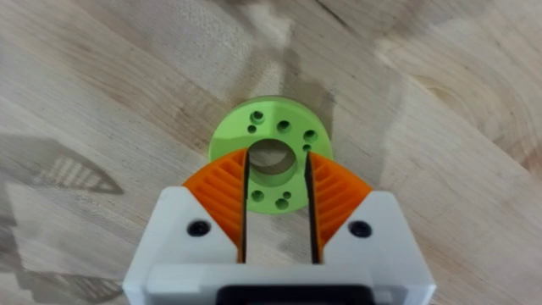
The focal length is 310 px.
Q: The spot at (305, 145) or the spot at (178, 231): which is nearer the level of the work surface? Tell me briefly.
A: The spot at (305, 145) is lower.
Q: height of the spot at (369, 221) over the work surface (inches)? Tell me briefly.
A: It's 5.4in up.
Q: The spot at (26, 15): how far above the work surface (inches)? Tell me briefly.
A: Its height is 0.0in.
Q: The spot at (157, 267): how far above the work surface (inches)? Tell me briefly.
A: Its height is 6.3in.
